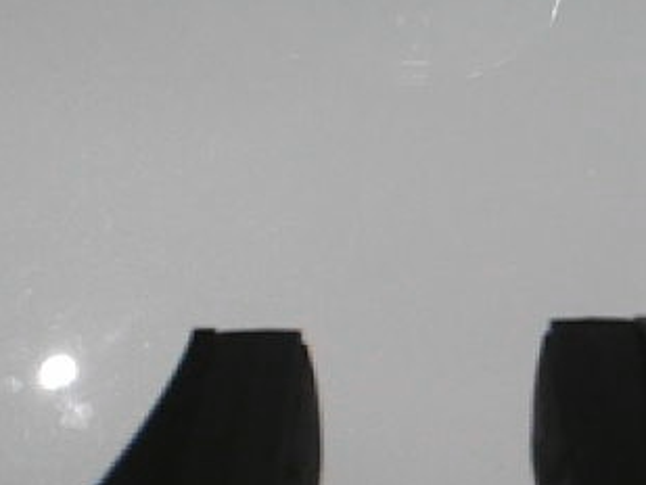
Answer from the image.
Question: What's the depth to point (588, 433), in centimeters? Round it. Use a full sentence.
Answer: The range from the camera to point (588, 433) is 10 centimeters.

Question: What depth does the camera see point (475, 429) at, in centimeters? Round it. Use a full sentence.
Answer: The camera sees point (475, 429) at a depth of 35 centimeters.

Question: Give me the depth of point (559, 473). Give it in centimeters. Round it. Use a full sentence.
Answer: The camera is separated from point (559, 473) by 10 centimeters.

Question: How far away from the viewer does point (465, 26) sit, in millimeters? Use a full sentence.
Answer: The camera sees point (465, 26) at a depth of 479 millimeters.

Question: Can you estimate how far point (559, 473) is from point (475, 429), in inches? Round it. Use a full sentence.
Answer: Point (475, 429) and point (559, 473) sit about 10 inches from each other.

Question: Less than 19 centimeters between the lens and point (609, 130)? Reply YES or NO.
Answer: NO

